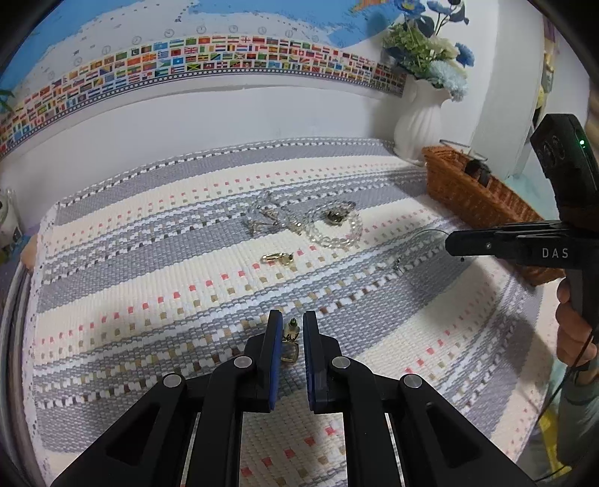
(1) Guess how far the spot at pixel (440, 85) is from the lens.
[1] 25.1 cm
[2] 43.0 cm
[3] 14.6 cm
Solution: 1
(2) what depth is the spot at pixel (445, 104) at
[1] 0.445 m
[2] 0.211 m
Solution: 1
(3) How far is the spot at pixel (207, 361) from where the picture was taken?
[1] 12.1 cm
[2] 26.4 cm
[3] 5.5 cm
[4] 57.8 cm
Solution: 1
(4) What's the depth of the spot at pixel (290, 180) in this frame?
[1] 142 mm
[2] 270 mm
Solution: 2
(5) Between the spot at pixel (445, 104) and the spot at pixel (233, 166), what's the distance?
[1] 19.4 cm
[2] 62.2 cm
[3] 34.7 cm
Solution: 2
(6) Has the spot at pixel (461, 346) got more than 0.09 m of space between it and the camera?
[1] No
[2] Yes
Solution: 2
